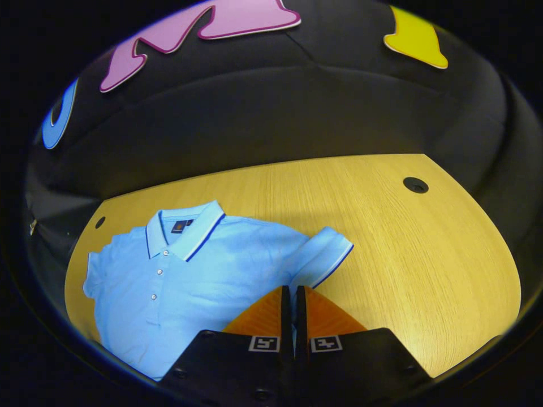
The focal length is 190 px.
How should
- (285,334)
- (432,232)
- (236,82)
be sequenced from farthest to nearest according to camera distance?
1. (236,82)
2. (432,232)
3. (285,334)

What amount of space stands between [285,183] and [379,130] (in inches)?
9.88

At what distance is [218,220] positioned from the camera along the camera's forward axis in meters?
0.282

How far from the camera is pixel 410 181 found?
10.64 inches

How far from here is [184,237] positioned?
0.869 feet

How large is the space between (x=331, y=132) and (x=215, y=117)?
0.233 meters

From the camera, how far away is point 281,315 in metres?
0.091

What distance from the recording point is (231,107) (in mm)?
284

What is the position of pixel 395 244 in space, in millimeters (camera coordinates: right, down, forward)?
(158, 60, 187)

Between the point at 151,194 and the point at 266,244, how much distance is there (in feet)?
1.194

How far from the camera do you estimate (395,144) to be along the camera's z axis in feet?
1.117

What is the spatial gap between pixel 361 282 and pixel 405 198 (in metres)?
0.184

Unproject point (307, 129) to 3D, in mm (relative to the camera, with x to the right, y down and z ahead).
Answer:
(68, -168, 328)

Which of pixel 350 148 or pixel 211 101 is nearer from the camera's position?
pixel 211 101

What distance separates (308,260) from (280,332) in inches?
3.70

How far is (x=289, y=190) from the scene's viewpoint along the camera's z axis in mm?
311

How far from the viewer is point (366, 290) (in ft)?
0.507

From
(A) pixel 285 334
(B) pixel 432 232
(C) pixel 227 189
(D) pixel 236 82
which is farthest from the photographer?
(C) pixel 227 189

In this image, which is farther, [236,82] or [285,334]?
[236,82]

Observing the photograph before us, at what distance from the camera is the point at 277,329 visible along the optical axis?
7.6 cm

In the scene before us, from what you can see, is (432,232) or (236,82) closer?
(432,232)

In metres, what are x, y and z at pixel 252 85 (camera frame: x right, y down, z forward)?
(-0.039, -0.230, 0.248)

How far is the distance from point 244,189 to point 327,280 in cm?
23.4
